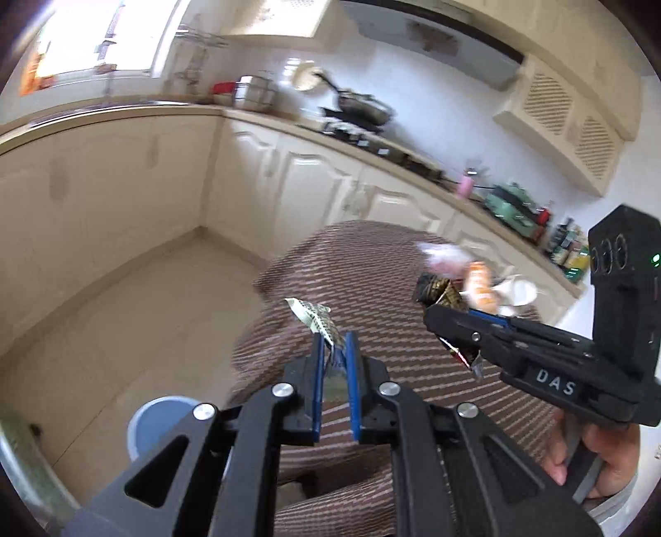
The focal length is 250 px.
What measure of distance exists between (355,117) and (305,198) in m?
0.48

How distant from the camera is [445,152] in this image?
1268 millimetres

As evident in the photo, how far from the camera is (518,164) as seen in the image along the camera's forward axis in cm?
112.9

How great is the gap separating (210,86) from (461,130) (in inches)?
67.05

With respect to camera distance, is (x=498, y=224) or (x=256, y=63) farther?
(x=256, y=63)

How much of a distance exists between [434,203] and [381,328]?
842 millimetres

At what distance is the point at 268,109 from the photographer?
137.0 cm

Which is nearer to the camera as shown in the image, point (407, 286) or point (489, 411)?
point (489, 411)

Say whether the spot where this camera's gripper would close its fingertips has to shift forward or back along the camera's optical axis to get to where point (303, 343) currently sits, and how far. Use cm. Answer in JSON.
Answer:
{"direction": "forward", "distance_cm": 12.2}

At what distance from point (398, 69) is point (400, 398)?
1.70 metres

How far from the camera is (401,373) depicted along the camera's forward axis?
0.689ft

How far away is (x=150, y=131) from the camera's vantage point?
2.320 feet

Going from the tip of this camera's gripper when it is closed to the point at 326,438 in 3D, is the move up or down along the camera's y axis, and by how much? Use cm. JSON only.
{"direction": "down", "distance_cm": 10.9}

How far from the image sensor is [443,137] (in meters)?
1.23

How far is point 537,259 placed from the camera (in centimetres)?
85.5

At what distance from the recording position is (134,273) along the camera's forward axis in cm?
98.8

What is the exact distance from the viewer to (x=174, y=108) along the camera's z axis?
74.0 cm

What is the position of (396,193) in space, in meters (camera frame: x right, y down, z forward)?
(0.256, -0.336, 0.968)

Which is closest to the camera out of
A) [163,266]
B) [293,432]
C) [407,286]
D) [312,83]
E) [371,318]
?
[293,432]

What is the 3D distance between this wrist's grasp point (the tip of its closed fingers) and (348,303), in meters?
0.14

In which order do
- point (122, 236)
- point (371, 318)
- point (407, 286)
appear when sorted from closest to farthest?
point (371, 318) → point (407, 286) → point (122, 236)

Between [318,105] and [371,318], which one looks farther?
[318,105]

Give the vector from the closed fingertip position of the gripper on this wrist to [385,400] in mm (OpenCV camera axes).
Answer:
(17, 5, -57)

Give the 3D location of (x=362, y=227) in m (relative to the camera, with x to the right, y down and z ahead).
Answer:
(0.056, -0.090, 0.465)

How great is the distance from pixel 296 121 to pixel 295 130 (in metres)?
0.62

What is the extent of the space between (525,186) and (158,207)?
2.04m

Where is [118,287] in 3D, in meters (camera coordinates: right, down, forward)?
(-1.006, 0.052, 0.885)
